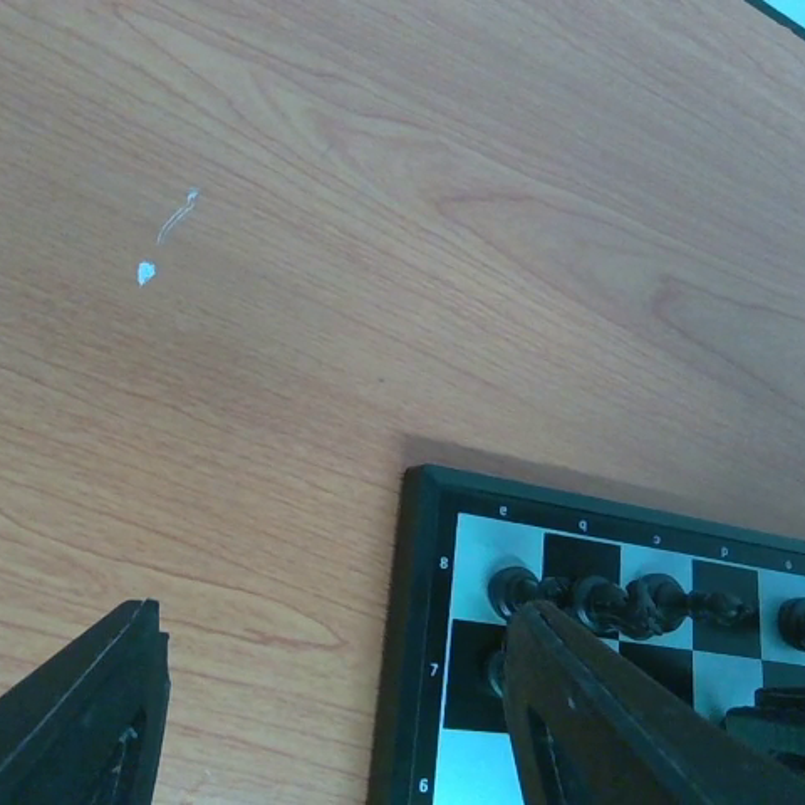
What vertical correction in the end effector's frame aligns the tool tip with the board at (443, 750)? Down: 10.1 cm.
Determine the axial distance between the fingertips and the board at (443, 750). About 6.0 cm.
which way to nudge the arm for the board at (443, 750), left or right Right.
